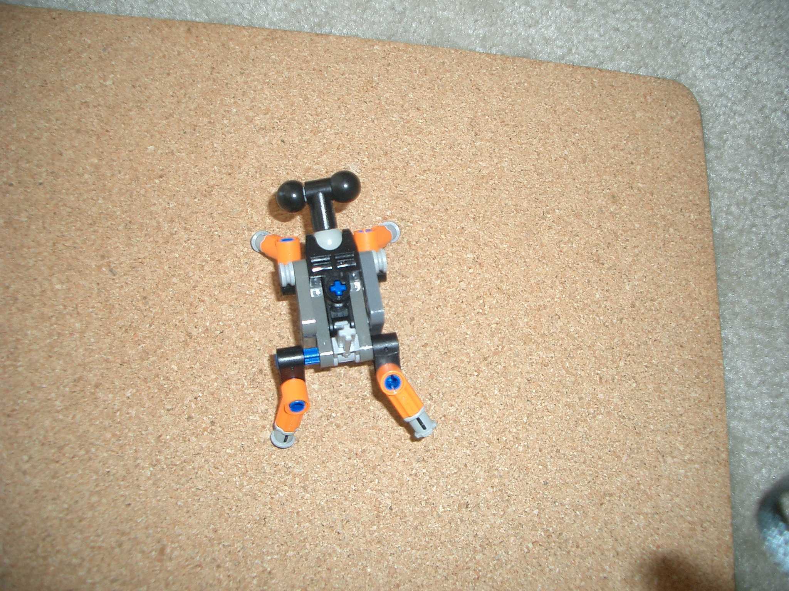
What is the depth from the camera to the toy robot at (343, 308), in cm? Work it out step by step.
Edges: (284, 183), (428, 434)
True size parallel to the image plane ≈ 8.9 cm
Size in pixels = sqrt((428 - 284)^2 + (434 - 183)^2) = 289 px
Focal length ≈ 800 px
Distance = focal length * true size / size in pixels = 800 * 8.9 / 289 = 24.6 cm
